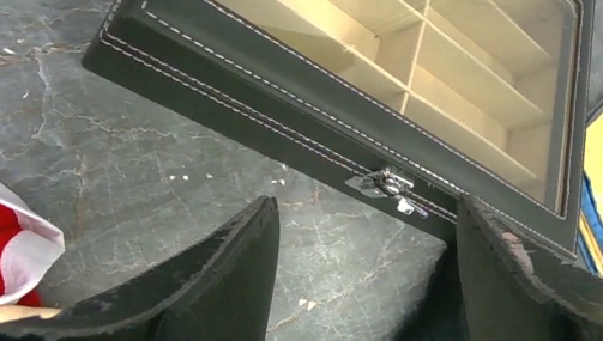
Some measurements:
The z-distance from the camera to the black stitched box at (216, 58) is 229 mm.
Comparing pixel (343, 266) with pixel (391, 171), the nearer to the camera is pixel (391, 171).
Seen from the camera, of pixel (146, 329) and pixel (333, 213) the further one is pixel (333, 213).
In the real scene, the black stitched box at (216, 58) and pixel (353, 223) are separated by 167 mm, point to point.
Measured in 3D, the distance from pixel (391, 171) to pixel (146, 329) is 234 mm.
Along the camera's viewing axis, pixel (410, 73) is 338 mm out.
The range from the camera to pixel (353, 223) is 353 mm.
The depth of pixel (544, 219) is 348 mm.
